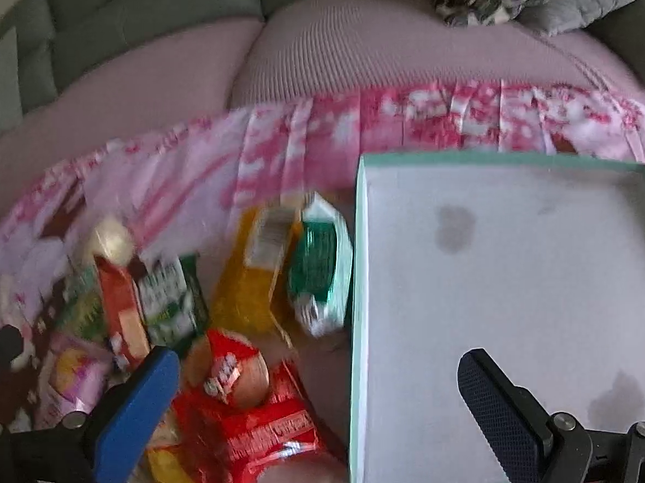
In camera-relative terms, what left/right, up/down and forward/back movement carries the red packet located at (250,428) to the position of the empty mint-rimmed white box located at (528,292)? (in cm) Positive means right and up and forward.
17.4, 5.4, 5.5
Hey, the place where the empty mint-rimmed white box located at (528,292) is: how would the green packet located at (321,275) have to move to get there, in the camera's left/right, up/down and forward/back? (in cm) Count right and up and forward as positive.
14.1, -1.5, 2.0
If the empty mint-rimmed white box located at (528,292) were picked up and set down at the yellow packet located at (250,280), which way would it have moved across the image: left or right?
left
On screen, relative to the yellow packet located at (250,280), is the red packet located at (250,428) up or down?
down
